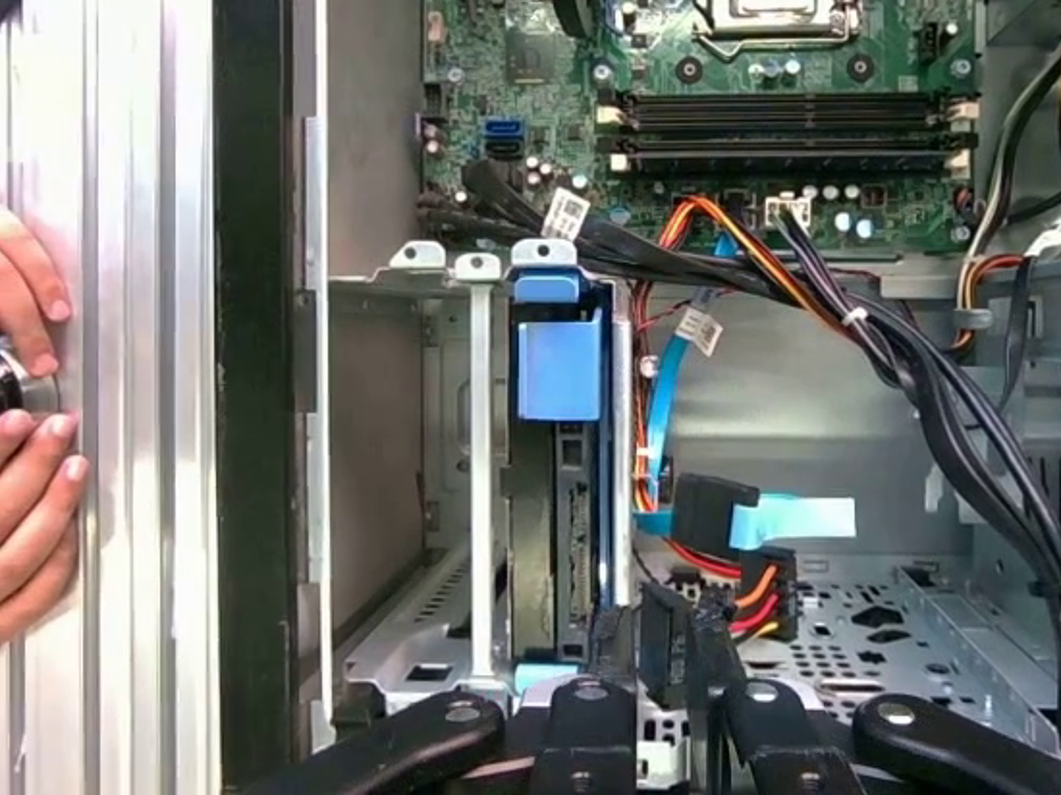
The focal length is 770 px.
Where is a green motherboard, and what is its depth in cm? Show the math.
Location: (853, 99)
Edges: (427, 61), (975, 61)
Span in pixels = 975 - 427 = 548 px
Real span ≈ 24.3 cm
Depth = focal length × real span / span in pixels = 770 × 24.3 / 548 = 34.1 cm
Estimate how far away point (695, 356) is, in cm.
35.9
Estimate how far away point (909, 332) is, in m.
0.277
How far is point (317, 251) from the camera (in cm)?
19.6
